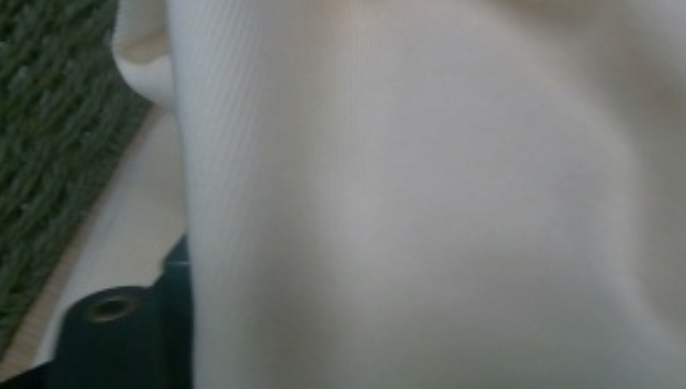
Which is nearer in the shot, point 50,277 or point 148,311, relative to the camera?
point 148,311

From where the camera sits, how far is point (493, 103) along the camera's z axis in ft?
0.270

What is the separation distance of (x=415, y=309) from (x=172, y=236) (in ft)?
0.373

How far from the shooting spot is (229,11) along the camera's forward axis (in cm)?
8.1

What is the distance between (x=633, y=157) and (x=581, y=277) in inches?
0.77

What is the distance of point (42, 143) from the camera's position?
0.149m

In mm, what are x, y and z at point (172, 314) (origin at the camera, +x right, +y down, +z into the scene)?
(-23, 16, 77)

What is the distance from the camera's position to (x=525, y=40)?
3.30 inches

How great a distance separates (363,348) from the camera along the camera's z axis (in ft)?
0.250

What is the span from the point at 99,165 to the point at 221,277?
0.116 metres

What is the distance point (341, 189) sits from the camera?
0.269 ft

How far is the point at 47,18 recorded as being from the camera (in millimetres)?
136

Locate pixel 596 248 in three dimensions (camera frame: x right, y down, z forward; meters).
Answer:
(0.036, 0.008, 0.073)

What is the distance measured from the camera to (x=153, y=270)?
167 millimetres

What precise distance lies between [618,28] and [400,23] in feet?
0.114

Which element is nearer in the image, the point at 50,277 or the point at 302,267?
the point at 302,267

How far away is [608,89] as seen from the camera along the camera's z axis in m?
0.078

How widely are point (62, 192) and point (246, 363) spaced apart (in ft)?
0.373

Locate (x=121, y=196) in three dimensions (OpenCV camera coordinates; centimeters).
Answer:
(-7.0, 0.0, 17.8)
